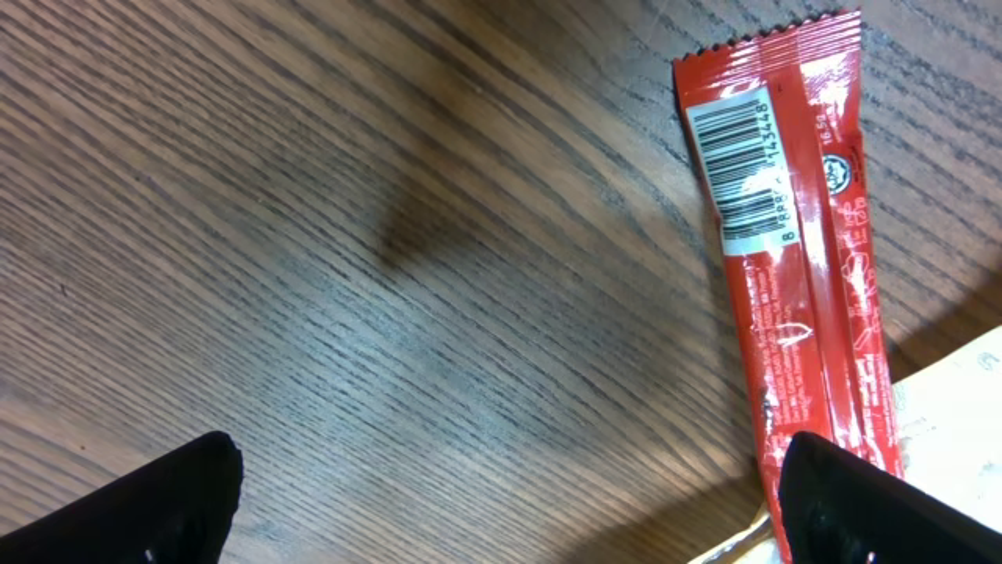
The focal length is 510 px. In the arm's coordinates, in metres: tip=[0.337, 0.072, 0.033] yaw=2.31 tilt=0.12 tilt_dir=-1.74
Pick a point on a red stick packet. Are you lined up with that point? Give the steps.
Red stick packet: at (767, 88)
Spot straight below the gripper: (511, 355)
Offset right in the picture ≈ 0.051 m
Offset up in the picture ≈ 0.067 m
Picture right, in the arm's axes = (cos(yaw), sin(yaw)) = (cos(2.31), sin(2.31)) = (-0.674, 0.739)
Picture up, in the arm's axes = (-sin(yaw), cos(yaw)) = (-0.739, -0.674)
Move = offset right × picture right + offset up × picture up = 0.051 × (-0.674, 0.739) + 0.067 × (-0.739, -0.674) = (-0.084, -0.007) m
New position = tip + move = (0.337, 0.072) + (-0.084, -0.007) = (0.253, 0.065) m
Distance to move = √((-0.084)² + (-0.007)²) = 0.084 m
Lined up (within 0.02 m)? 0.084 ≥ 0.02, so no
